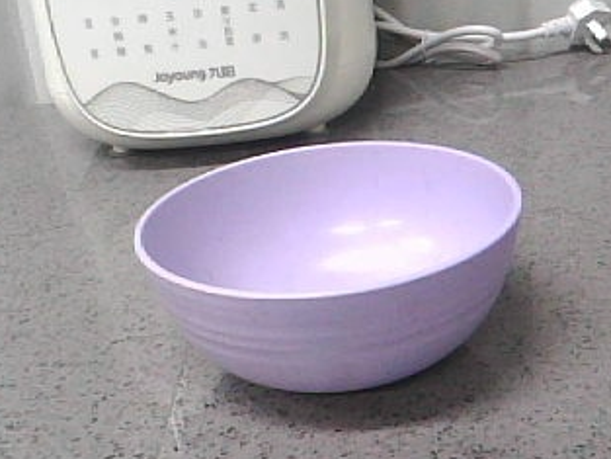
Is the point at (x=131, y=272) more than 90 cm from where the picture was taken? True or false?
false
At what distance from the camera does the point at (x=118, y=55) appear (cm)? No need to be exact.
54 cm
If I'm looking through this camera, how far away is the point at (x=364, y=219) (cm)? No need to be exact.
38 cm
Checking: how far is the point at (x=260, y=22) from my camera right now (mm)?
532 mm
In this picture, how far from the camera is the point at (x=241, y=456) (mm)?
306 mm
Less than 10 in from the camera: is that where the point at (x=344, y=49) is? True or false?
false
